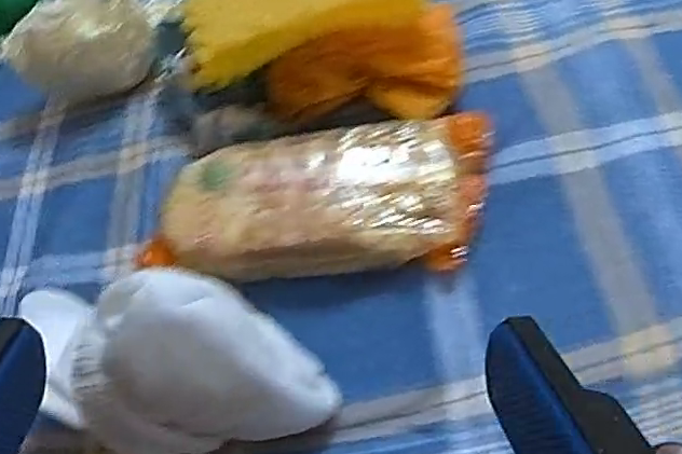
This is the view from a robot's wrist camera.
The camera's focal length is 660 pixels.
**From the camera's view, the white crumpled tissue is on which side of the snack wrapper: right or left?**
Left.

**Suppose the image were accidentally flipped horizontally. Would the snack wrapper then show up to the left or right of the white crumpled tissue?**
Left.

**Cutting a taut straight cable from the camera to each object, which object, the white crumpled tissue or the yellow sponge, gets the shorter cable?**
The white crumpled tissue.

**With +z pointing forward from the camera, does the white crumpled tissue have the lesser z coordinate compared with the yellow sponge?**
Yes.

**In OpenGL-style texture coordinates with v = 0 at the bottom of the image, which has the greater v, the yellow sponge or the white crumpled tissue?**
The yellow sponge.

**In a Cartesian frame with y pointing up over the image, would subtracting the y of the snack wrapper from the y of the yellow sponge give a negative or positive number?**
Positive.

